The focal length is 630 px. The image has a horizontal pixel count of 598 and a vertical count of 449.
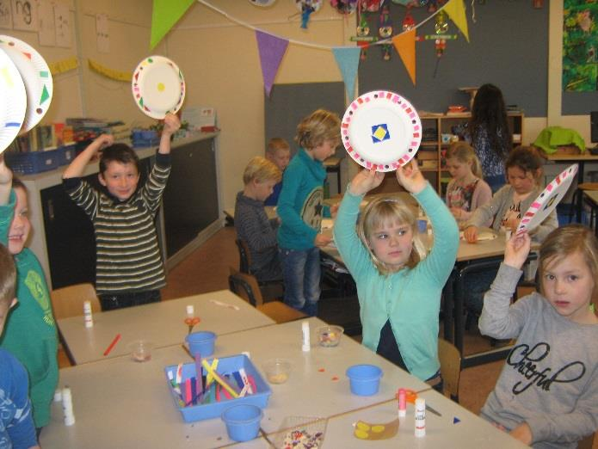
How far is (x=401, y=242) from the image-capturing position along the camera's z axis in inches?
84.3

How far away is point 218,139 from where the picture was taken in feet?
25.8

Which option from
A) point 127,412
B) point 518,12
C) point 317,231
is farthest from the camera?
point 518,12

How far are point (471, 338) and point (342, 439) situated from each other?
8.80 ft

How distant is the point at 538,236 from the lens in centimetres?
349

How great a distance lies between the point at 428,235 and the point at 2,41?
258cm

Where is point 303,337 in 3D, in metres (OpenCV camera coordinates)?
(0.01, 0.38, 2.14)

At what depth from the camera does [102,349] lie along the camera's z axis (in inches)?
89.1

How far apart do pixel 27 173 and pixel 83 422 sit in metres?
2.51

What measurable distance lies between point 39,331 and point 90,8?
14.8 feet

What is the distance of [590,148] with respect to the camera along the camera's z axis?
7.46 meters

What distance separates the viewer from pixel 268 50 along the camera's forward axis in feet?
14.6

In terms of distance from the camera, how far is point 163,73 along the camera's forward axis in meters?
2.90

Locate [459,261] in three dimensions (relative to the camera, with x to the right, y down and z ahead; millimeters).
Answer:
(886, 206, 3479)

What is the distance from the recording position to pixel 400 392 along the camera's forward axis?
1.65 meters

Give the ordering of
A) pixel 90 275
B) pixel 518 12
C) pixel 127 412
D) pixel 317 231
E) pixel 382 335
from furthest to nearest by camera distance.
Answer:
pixel 518 12 > pixel 90 275 > pixel 317 231 > pixel 382 335 > pixel 127 412

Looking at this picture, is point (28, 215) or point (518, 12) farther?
point (518, 12)

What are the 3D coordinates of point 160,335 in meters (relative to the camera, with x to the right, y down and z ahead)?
(-0.52, 0.42, 2.39)

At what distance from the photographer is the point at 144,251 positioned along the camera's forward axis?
2932 mm

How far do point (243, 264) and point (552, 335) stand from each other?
2.31 m

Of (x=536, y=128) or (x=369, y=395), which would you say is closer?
(x=369, y=395)

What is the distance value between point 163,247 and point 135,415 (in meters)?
4.14

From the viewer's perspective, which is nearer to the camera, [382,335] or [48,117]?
[382,335]
